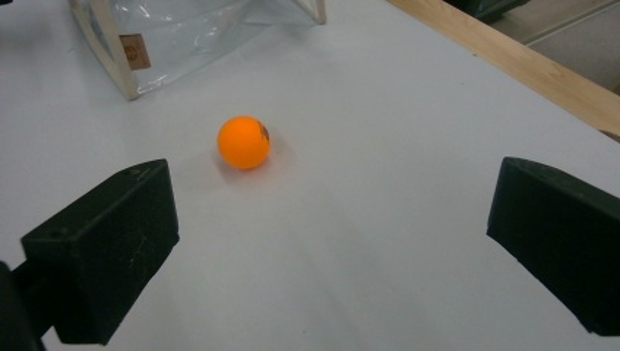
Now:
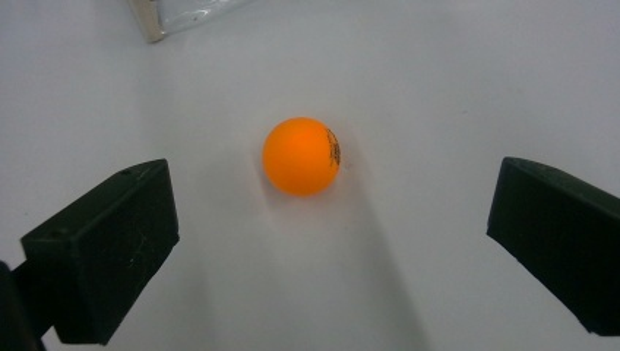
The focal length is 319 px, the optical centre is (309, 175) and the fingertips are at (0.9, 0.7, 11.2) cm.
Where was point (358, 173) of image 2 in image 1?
[287, 155]
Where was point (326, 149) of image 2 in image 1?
[258, 129]
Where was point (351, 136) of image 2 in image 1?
[278, 135]
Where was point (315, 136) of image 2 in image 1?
[249, 123]
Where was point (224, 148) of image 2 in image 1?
[190, 154]
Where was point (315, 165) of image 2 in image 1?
[252, 142]
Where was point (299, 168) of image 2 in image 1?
[242, 143]
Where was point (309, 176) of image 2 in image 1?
[249, 147]
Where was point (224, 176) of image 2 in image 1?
[191, 170]
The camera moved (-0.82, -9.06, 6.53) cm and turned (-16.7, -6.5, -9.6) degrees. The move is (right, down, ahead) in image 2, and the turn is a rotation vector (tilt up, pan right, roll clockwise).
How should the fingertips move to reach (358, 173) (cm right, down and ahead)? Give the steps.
Same point in image 1: (287, 155)
Lens distortion: small
Without the rotation = (287, 155) rotated by (16.7, 6.5, 9.6) degrees = (335, 57)
Disparity in y = 57 - 173 = -116 px
Pixels from centre = 57 - 175 = -118 px
Depth = (focal length · move down - pixels from centre · move ahead) / disparity = (319 · (-9.06) - (-118) · 6.53) / (-116) = (-2890.14 - (-770.54)) / (-116) = -2119.6 / (-116) = 18.3 cm
Right of the camera = (x - centre x) · depth / focal length = (358 - 309) · 18.3 / 319 = 2.8 cm
Down from the camera = (y - centre y) · depth / focal length = (173 - 175) · 18.3 / 319 = -0.1 cm
From the fingertips = (right, down, depth) - fingertips = (2.8, -0.1, 18.3) - (0.9, 0.7, 11.2) = (1.9, -0.8, 7.1) cm
Is that point where the fingertips would close? no
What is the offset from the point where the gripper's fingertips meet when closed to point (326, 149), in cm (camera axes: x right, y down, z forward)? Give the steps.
Same point in image 1: (258, 129)
Lens distortion: small
Without the rotation = (258, 129) rotated by (16.7, 6.5, 9.6) degrees = (309, 23)
Disparity in y = 23 - 149 = -126 px
Pixels from centre = 23 - 175 = -152 px
Depth = (focal length · move down - pixels from centre · move ahead) / disparity = (319 · (-9.06) - (-152) · 6.53) / (-126) = (-2890.14 - (-992.56)) / (-126) = -1897.58 / (-126) = 15.1 cm
Right of the camera = (x - centre x) · depth / focal length = (326 - 309) · 15.1 / 319 = 0.8 cm
Down from the camera = (y - centre y) · depth / focal length = (149 - 175) · 15.1 / 319 = -1.2 cm
From the fingertips = (right, down, depth) - fingertips = (0.8, -1.2, 15.1) - (0.9, 0.7, 11.2) = (-0.1, -1.9, 3.9) cm
Is that point where the fingertips would close? no
